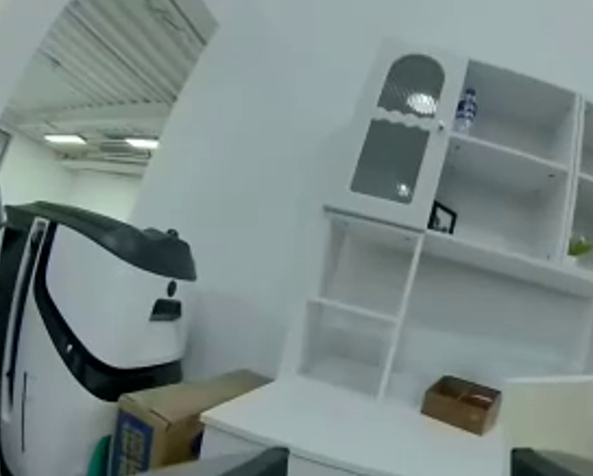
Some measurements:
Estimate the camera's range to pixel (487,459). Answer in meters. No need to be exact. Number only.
0.5
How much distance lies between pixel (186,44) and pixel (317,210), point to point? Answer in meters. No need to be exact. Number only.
1.9
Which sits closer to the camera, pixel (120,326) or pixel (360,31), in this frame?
pixel (120,326)
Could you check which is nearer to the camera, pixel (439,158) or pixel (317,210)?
pixel (439,158)
